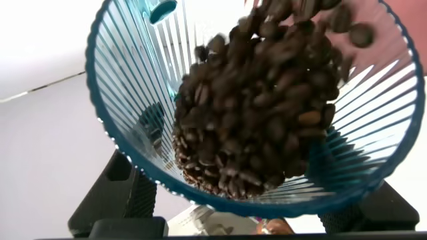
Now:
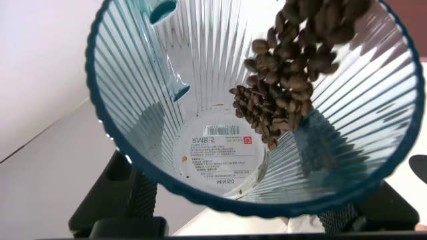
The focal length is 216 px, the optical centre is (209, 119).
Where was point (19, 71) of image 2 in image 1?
out of view
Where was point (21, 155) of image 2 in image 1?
out of view
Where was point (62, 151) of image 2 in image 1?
out of view
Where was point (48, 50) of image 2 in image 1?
out of view
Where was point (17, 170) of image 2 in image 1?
out of view
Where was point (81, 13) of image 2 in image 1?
out of view
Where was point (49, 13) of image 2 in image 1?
out of view
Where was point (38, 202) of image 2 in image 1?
out of view
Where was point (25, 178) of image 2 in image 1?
out of view
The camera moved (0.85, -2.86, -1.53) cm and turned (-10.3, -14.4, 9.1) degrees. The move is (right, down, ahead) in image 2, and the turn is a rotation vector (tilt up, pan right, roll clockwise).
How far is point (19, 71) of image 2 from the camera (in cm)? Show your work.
Same point in image 1: out of view, so can't triangulate
Estimated depth ≈ 43.6 cm
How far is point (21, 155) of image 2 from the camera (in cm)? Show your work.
Same point in image 1: out of view, so can't triangulate
Estimated depth ≈ 53.0 cm
